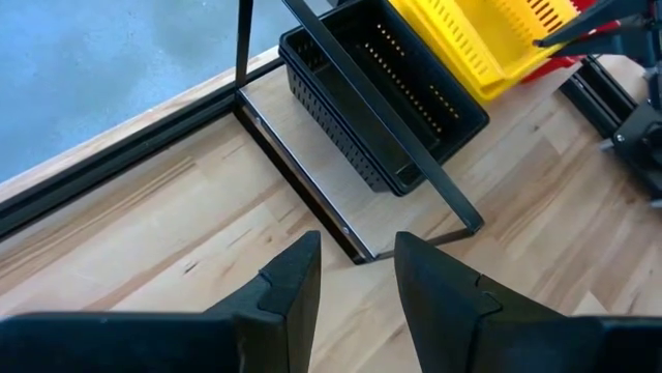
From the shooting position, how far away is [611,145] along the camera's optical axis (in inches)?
18.31

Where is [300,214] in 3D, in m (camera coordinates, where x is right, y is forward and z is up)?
(-0.033, 0.338, -0.025)

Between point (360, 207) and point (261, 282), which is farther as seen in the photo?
point (360, 207)

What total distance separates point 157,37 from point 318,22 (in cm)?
140.6

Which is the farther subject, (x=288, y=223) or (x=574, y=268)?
(x=574, y=268)

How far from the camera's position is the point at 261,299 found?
0.063 metres

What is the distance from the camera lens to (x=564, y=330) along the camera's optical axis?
1.59 inches

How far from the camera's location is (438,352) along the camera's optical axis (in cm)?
7.5

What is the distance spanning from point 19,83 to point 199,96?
49.75 inches

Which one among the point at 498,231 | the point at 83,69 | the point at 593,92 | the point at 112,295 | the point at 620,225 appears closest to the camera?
the point at 112,295

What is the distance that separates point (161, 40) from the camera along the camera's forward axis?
4.273 feet

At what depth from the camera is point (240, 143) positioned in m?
0.345

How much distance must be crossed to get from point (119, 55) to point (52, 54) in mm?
214

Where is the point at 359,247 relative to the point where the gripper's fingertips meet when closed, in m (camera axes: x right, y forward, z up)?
(0.013, 0.194, -0.033)

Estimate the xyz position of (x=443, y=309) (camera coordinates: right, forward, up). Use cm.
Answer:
(2.4, 7.2, -2.6)

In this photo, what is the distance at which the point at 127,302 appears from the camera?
280mm

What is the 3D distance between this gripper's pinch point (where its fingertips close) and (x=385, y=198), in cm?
20.6

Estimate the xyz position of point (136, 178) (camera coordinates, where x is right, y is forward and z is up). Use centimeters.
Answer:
(-18.4, 31.0, 1.0)

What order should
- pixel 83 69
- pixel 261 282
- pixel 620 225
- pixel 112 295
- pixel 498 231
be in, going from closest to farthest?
pixel 261 282 → pixel 112 295 → pixel 498 231 → pixel 620 225 → pixel 83 69

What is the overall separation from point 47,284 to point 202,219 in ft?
0.422

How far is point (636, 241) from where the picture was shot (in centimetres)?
43.5

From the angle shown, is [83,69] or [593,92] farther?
[83,69]

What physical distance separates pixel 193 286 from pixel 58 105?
1.241 metres

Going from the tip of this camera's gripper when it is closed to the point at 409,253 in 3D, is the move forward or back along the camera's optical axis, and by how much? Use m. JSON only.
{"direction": "back", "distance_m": 0.019}

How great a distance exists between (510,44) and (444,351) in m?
0.378

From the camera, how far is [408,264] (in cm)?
9.1

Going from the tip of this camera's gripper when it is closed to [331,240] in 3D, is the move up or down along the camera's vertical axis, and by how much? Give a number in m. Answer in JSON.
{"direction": "down", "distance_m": 0.032}
